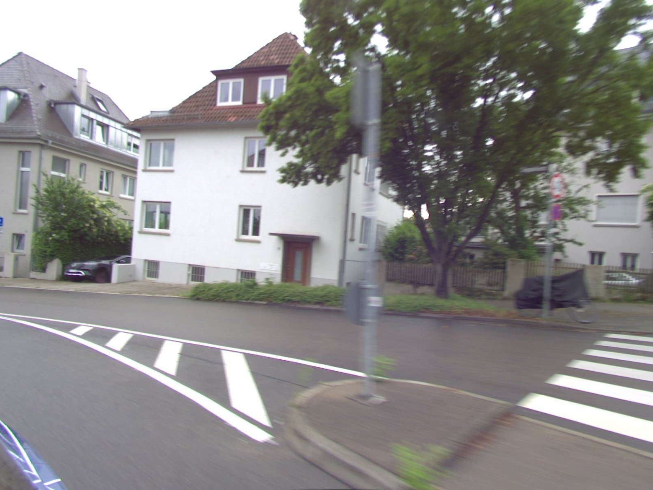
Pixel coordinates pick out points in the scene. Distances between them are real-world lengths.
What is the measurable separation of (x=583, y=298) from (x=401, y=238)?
10.5 meters

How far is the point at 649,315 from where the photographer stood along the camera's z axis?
10.7 m

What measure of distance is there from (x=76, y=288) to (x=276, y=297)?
10.8 metres

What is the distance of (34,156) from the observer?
74.3ft

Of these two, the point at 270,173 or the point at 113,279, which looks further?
the point at 113,279

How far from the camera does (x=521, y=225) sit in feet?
53.8

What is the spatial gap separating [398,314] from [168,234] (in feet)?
44.2

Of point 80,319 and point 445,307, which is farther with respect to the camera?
point 445,307

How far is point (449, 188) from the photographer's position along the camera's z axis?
1023cm

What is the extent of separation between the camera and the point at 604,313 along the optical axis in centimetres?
1065

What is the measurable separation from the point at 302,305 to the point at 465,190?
6080 millimetres

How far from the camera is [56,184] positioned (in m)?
20.6

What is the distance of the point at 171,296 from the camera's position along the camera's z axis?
15968 mm

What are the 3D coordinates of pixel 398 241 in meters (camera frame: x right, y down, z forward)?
(3.43, -0.18, 19.00)

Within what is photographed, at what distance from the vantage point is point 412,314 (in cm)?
1069

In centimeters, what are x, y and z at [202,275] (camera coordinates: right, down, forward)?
(-575, 138, 1919)

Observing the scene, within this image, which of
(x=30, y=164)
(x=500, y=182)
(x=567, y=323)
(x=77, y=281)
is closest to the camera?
(x=567, y=323)

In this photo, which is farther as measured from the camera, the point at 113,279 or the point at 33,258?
the point at 33,258

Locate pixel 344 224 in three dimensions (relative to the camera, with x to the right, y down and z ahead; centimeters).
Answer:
(75, -82, 1685)

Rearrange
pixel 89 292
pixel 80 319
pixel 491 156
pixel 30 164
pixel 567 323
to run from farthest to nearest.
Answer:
1. pixel 30 164
2. pixel 89 292
3. pixel 491 156
4. pixel 80 319
5. pixel 567 323

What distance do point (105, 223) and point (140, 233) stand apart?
12.3 ft

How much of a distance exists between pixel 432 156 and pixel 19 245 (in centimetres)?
2401

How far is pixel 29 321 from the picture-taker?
9022 mm
